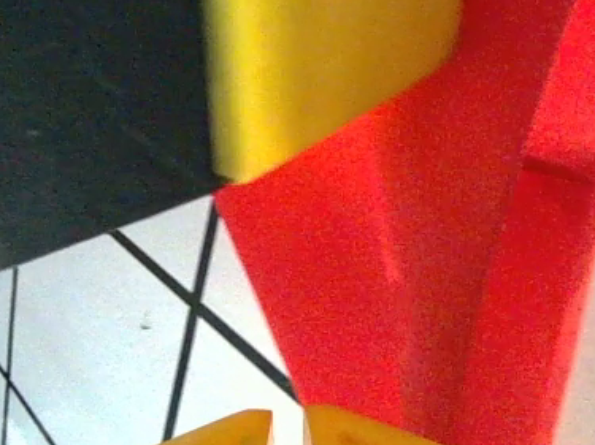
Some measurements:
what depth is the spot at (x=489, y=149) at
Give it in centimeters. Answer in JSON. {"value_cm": 9.4}
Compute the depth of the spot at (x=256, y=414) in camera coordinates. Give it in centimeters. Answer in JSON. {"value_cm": 8.6}
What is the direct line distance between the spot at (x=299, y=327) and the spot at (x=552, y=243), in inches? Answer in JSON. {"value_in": 2.2}
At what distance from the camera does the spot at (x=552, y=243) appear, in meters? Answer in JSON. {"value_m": 0.090}
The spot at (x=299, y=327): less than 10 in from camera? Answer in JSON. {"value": true}
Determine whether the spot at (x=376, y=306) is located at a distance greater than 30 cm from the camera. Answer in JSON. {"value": false}
